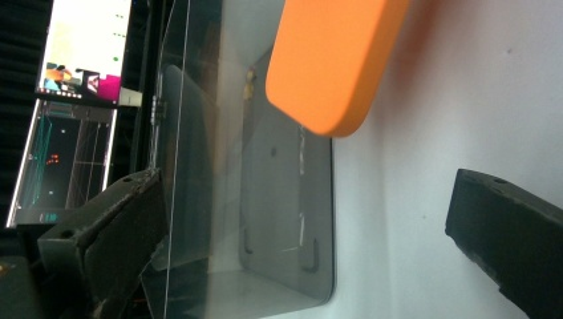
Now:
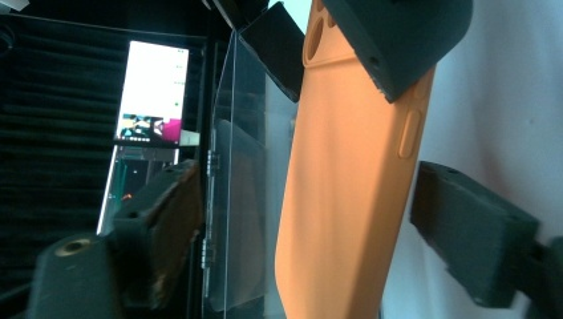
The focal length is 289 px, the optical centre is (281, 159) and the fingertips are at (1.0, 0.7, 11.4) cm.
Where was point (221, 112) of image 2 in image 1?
[169, 58]
